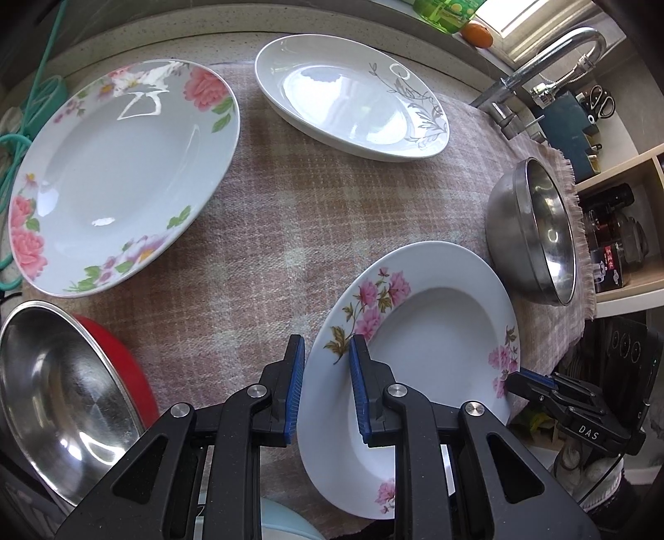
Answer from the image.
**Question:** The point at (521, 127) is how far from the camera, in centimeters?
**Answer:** About 25.1 cm

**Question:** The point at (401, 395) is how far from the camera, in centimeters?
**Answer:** About 7.3 cm

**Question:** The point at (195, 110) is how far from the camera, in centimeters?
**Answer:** About 12.4 cm

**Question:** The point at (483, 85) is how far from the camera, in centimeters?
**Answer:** About 35.6 cm

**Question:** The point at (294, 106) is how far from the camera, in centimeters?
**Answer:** About 16.9 cm

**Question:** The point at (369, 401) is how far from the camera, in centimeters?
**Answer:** About 7.4 cm

